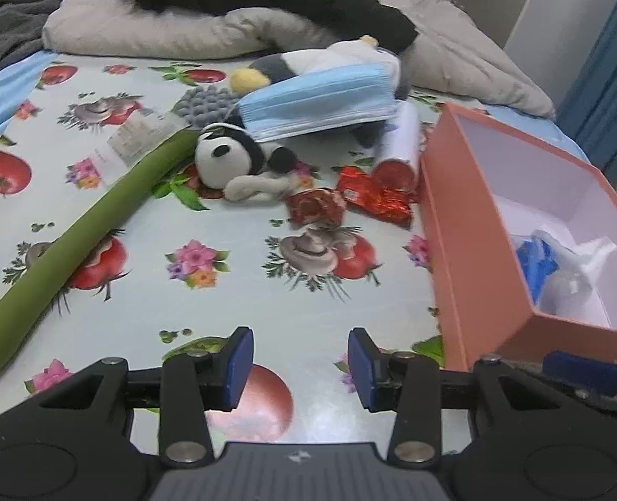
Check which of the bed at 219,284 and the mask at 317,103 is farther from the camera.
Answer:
Farther: the mask
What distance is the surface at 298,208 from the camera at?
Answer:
The depth is 40.3 cm.
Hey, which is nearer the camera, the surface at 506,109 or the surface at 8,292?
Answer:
That's the surface at 8,292.
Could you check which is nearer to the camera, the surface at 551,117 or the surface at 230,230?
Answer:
It looks like the surface at 230,230 is nearer.
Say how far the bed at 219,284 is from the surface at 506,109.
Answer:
Roughly 89.8 cm.
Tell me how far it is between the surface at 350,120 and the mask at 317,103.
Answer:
4.4 cm or so.
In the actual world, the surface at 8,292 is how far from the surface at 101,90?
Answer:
That's roughly 37.0 cm.
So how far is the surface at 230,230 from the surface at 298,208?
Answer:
Estimated: 7.4 cm.
